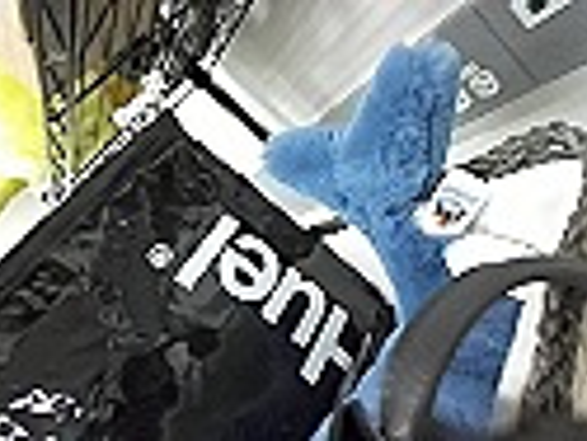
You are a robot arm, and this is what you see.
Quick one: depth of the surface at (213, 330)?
roughly 30.1 centimeters
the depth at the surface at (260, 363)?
roughly 30.3 centimeters
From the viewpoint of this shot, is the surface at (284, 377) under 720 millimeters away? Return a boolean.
true
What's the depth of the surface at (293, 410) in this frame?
roughly 29.8 centimeters
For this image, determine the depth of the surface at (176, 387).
roughly 28.1 centimeters
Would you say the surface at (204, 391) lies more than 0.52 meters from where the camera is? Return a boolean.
false
